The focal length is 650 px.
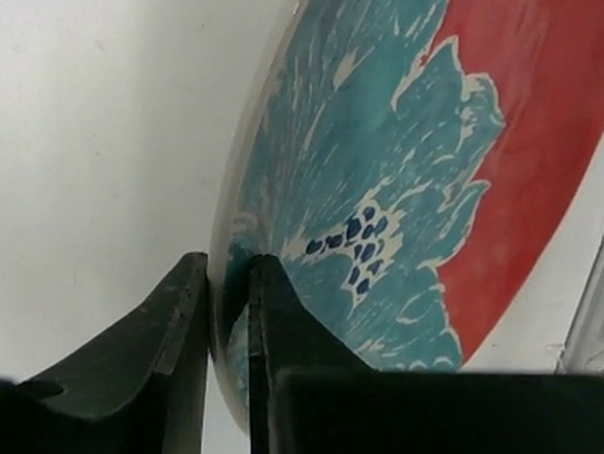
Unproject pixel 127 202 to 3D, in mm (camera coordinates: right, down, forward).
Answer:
(-69, -10, 248)

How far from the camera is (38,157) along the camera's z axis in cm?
23.2

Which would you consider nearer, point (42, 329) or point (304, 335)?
point (304, 335)

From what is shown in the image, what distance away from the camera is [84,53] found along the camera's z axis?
8.52 inches

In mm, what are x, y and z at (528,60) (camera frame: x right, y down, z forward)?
(76, -56, 221)

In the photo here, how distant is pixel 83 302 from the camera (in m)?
0.268

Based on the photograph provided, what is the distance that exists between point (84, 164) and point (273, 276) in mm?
139

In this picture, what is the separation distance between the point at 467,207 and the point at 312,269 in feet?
0.260

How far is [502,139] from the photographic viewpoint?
233 mm

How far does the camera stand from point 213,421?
1.027 ft

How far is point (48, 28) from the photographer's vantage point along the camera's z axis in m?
0.210

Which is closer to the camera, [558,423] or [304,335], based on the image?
[558,423]

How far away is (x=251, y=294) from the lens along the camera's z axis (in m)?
0.116

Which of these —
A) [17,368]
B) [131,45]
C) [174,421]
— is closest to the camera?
[174,421]

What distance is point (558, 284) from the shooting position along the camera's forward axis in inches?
12.41

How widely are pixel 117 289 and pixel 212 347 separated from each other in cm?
14.5

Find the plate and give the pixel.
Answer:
(446, 109)

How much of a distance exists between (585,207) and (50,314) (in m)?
0.237
